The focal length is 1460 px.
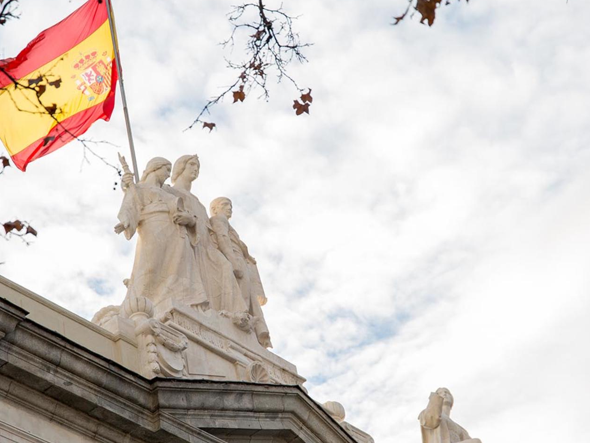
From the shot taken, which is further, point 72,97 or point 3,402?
point 72,97

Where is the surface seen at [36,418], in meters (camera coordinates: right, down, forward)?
(-3.02, 2.30, 16.91)

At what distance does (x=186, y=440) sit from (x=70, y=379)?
5.91ft

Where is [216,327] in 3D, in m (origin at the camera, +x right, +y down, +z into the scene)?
(-1.13, 1.51, 20.74)

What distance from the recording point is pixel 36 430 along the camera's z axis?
1678cm

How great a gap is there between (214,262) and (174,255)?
3.01 feet

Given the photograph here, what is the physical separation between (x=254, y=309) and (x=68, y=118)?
13.3 feet

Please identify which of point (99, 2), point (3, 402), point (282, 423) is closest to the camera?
point (99, 2)

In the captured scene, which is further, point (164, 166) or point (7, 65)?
point (164, 166)

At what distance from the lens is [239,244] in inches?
913

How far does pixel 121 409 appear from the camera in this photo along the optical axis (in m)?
17.7

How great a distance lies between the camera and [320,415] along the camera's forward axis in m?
20.5

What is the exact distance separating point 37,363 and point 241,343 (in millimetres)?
4679

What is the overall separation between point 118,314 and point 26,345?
2.90 metres

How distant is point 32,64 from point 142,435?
7350 mm

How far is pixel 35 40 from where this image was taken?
22.2 metres

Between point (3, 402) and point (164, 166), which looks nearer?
point (3, 402)

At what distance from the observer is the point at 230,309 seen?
21.6 m

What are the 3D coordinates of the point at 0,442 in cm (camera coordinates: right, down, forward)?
(-329, 247, 1618)

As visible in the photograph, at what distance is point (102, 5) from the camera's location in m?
23.5

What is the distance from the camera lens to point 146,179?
2244cm

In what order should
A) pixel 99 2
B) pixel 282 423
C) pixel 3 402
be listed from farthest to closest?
pixel 282 423 > pixel 3 402 > pixel 99 2

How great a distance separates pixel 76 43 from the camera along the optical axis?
22.6 metres
